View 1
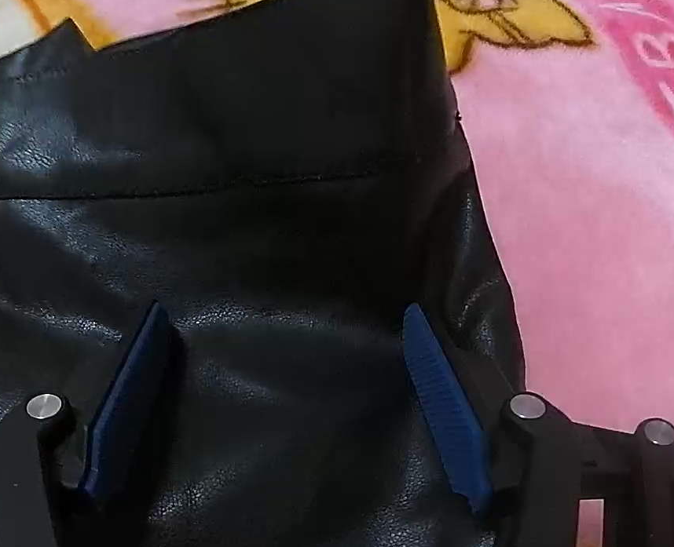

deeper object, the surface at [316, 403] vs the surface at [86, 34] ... The surface at [86, 34].
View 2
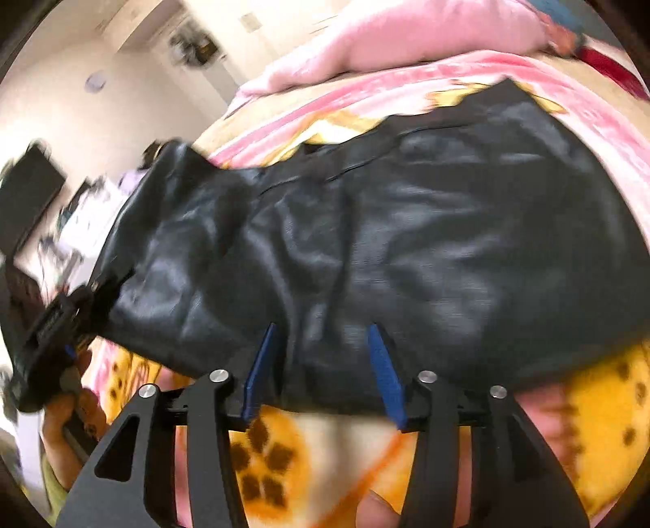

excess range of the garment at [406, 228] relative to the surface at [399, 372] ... 71 mm.
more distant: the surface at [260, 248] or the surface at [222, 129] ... The surface at [222, 129].
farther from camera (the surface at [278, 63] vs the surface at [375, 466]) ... The surface at [278, 63].
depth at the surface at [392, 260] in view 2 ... 143 mm.
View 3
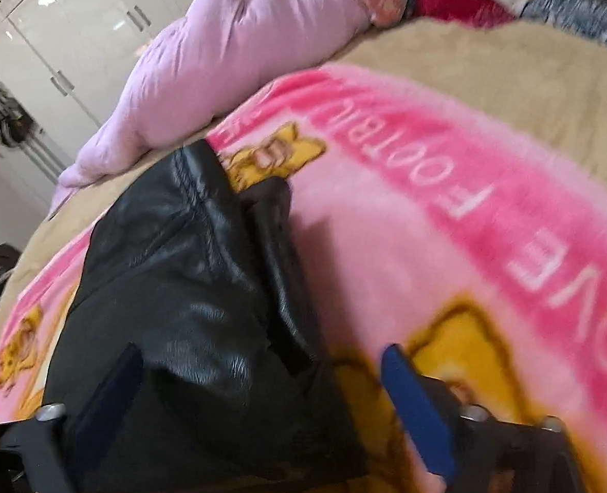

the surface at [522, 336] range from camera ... 138 mm.
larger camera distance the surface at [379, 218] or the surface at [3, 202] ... The surface at [3, 202].
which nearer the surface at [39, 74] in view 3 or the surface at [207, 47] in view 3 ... The surface at [207, 47] in view 3.
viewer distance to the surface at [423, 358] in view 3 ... 161 mm.
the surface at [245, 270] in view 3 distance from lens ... 165 mm.
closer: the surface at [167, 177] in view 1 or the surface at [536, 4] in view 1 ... The surface at [167, 177] in view 1.
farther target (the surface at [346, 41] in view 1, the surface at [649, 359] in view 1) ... The surface at [649, 359] in view 1.
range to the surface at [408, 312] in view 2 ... 122 mm.
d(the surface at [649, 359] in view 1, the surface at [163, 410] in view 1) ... 148 mm.
